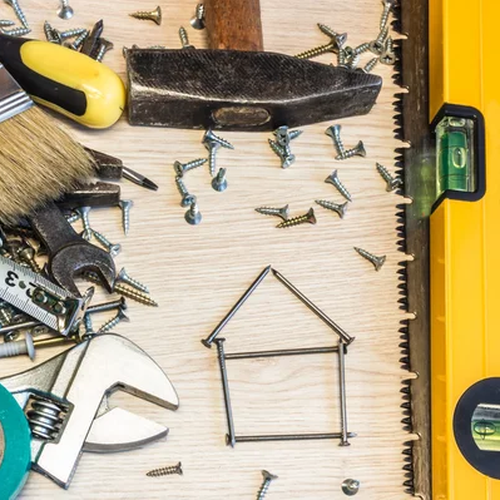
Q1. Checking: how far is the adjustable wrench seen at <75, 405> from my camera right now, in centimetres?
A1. about 47.1cm

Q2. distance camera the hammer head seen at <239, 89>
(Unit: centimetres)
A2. about 49.8cm

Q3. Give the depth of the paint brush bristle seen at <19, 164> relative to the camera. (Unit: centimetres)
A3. about 47.4cm

